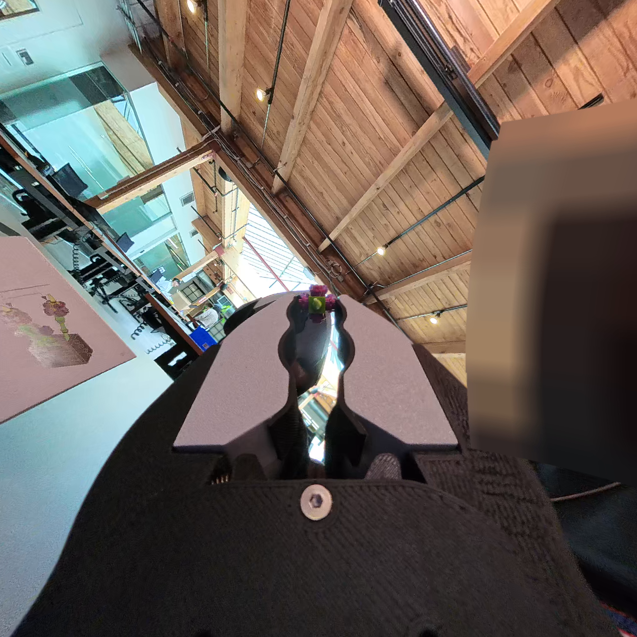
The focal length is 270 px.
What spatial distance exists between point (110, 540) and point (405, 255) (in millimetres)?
3876

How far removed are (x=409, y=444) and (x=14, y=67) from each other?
20.791 ft

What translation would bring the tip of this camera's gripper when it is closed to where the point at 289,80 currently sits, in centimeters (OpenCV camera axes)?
(-33.9, -280.9, 301.7)

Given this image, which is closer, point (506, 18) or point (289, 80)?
point (506, 18)

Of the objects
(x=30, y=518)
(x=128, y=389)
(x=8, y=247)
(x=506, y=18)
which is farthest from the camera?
(x=506, y=18)

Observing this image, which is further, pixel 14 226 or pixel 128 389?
pixel 14 226

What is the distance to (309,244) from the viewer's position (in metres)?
4.597

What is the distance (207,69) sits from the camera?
402.9cm

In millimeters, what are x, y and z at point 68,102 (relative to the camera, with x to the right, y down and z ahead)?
(-3733, -3229, 3986)

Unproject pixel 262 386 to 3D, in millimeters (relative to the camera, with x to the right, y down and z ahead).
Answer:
(-16, 20, 78)

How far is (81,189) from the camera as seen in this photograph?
3.342 metres

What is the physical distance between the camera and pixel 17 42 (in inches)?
133.59

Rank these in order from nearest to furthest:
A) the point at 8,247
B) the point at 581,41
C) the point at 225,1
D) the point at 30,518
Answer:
the point at 30,518, the point at 8,247, the point at 581,41, the point at 225,1

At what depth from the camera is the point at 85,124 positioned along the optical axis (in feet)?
13.870

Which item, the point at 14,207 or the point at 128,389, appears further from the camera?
the point at 14,207

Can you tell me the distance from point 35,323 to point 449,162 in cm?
307.5

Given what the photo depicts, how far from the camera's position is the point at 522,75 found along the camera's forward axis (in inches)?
70.91

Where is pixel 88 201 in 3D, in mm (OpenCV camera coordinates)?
(-3246, -1652, 3765)

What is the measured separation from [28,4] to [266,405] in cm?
600.7

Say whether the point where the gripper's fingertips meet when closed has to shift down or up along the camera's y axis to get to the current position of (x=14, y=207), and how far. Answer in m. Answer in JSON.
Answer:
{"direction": "up", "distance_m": 1.568}

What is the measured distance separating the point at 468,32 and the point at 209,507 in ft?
9.515

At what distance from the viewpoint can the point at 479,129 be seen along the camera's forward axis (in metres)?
1.781

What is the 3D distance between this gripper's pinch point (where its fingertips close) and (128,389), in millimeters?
387

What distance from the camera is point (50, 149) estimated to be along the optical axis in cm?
410.5

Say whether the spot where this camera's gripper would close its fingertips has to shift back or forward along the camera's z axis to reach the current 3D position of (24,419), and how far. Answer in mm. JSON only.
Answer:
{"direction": "forward", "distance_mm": 43}

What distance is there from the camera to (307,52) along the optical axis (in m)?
2.788

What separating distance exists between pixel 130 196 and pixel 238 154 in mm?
1815
